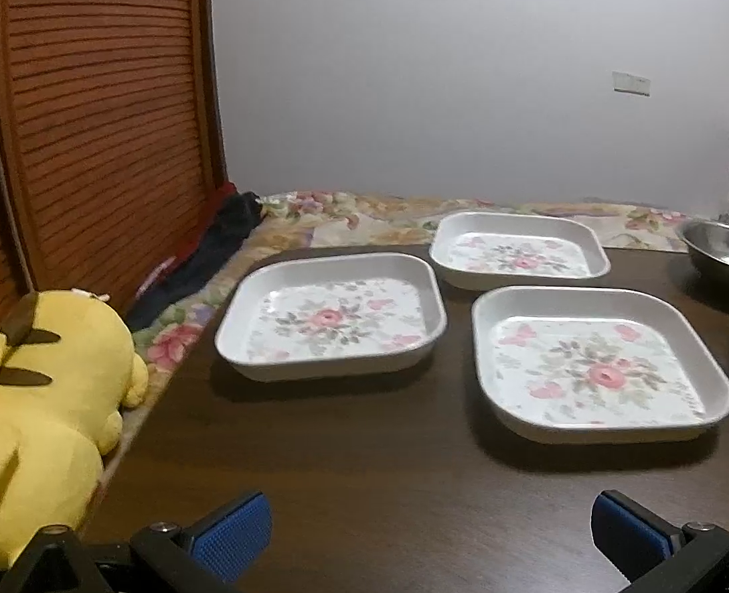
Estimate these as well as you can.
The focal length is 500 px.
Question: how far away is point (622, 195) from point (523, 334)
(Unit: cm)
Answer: 214.1

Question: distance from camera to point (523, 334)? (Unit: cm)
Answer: 32.0

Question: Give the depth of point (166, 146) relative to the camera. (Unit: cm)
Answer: 110.7

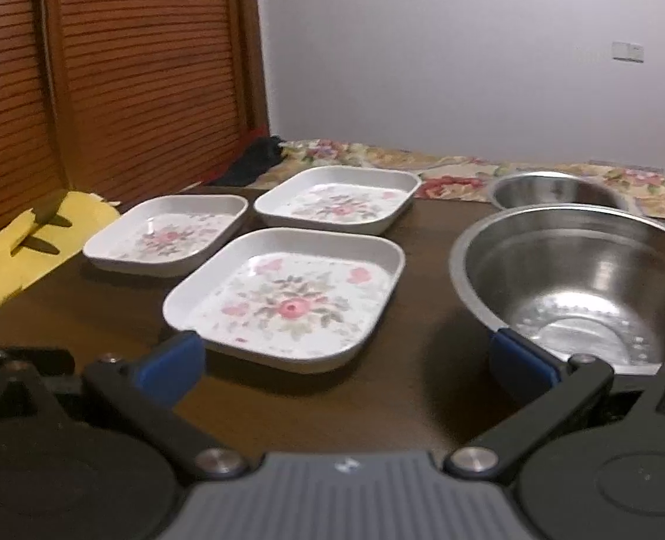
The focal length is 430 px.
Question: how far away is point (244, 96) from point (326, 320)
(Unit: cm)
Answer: 128.2

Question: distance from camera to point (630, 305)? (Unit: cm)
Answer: 24.8

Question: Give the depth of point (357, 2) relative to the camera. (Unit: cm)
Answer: 195.2

